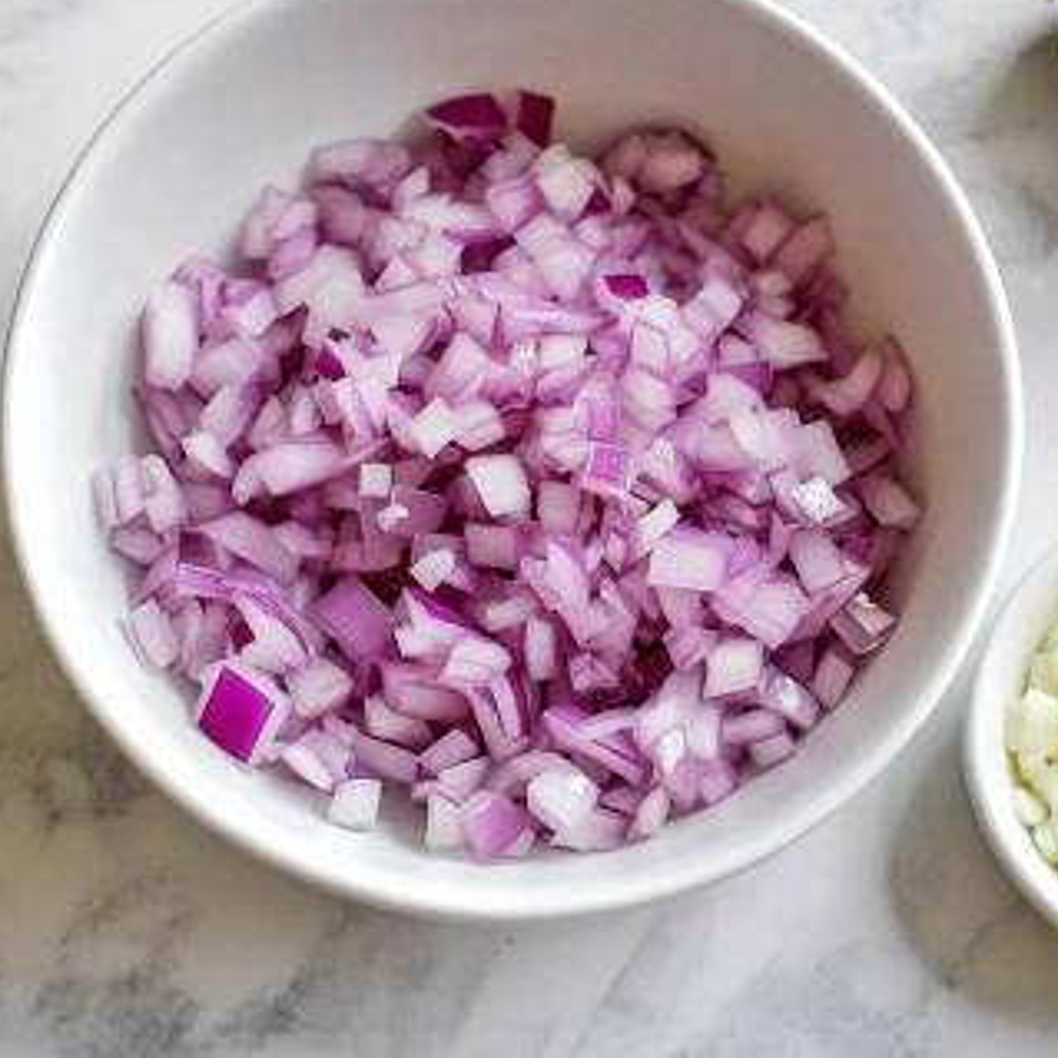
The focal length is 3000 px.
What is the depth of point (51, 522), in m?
0.398
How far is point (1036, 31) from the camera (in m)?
0.450
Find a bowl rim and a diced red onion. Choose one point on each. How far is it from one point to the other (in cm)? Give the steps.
Bowl rim: pixel (767, 830), depth ≈ 38.9 cm
Diced red onion: pixel (512, 482), depth ≈ 40.1 cm
Difference in the image plane ≈ 5.6 cm
Depth difference = 40.1 - 38.9 = 1.2 cm
Total distance = sqrt(difference in the image plane^2 + depth difference^2) = sqrt(5.6^2 + 1.2^2) = 5.7 cm
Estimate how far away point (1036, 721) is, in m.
0.424
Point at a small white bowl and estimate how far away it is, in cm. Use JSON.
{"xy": [601, 87], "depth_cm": 42.6}
